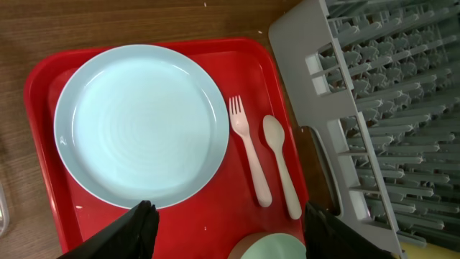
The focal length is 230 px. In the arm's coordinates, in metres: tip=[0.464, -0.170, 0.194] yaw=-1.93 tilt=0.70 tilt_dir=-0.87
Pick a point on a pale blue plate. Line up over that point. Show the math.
Pale blue plate: pixel (141, 117)
Going straight down, the gripper lands at: (165, 180)
Offset right in the image ~ -0.032 m
Offset up in the image ~ 0.073 m
Image right, in the arm's axes = (cos(yaw), sin(yaw)) = (cos(-1.93), sin(-1.93)) = (-0.352, -0.936)
Image up, in the arm's axes = (-sin(yaw), cos(yaw)) = (0.936, -0.352)
Move = offset right * image right + offset up * image up = -0.032 * (-0.352, -0.936) + 0.073 * (0.936, -0.352) = (0.080, 0.004) m
Goal = tip + move = (0.464, -0.170) + (0.080, 0.004) = (0.544, -0.166) m
Length of the move = sqrt(0.080**2 + 0.004**2) = 0.080 m
Lined up before moving (within 0.02 m)? 0.080 >= 0.02, so no
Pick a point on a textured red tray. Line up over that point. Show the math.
Textured red tray: pixel (205, 224)
Going straight down, the gripper lands at: (165, 180)
Offset right in the image ~ 0.053 m
Offset up in the image ~ -0.055 m
Image right, in the arm's axes = (cos(yaw), sin(yaw)) = (cos(-1.93), sin(-1.93)) = (-0.352, -0.936)
Image up, in the arm's axes = (-sin(yaw), cos(yaw)) = (0.936, -0.352)
Move = offset right * image right + offset up * image up = 0.053 * (-0.352, -0.936) + (-0.055) * (0.936, -0.352) = (-0.070, -0.030) m
Goal = tip + move = (0.464, -0.170) + (-0.070, -0.030) = (0.394, -0.200) m
Length of the move = sqrt((-0.070)**2 + (-0.030)**2) = 0.076 m
Lined up before moving (within 0.02 m)? 0.076 >= 0.02, so no
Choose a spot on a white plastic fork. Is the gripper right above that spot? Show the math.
White plastic fork: pixel (238, 121)
Going straight down, the gripper lands at: (165, 180)
Offset right in the image ~ 0.095 m
Offset up in the image ~ 0.078 m
Image right, in the arm's axes = (cos(yaw), sin(yaw)) = (cos(-1.93), sin(-1.93)) = (-0.352, -0.936)
Image up, in the arm's axes = (-sin(yaw), cos(yaw)) = (0.936, -0.352)
Move = offset right * image right + offset up * image up = 0.095 * (-0.352, -0.936) + 0.078 * (0.936, -0.352) = (0.040, -0.116) m
Goal = tip + move = (0.464, -0.170) + (0.040, -0.116) = (0.504, -0.286) m
Length of the move = sqrt(0.040**2 + (-0.116)**2) = 0.123 m
Lined up (within 0.02 m)? 0.123 >= 0.02, so no
